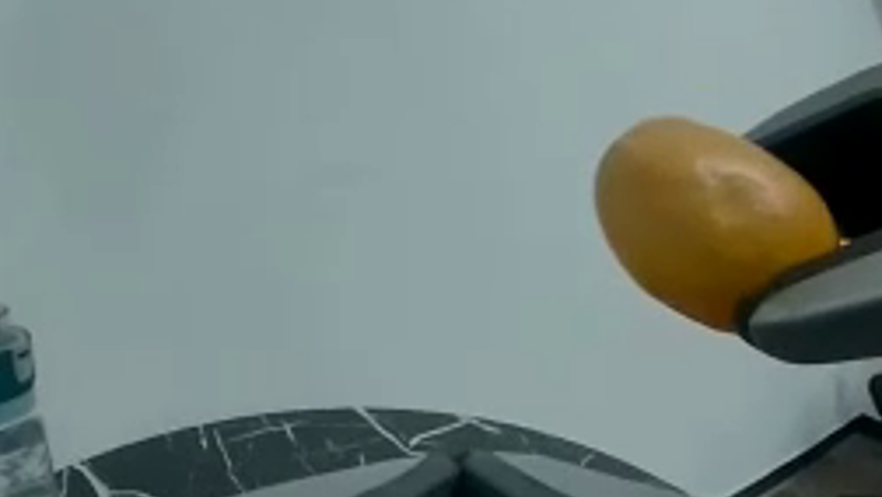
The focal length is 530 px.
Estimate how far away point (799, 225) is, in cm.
14.1
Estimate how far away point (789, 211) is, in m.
0.142
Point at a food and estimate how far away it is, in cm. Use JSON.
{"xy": [715, 218], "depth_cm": 14.2}
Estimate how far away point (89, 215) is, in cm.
59.1
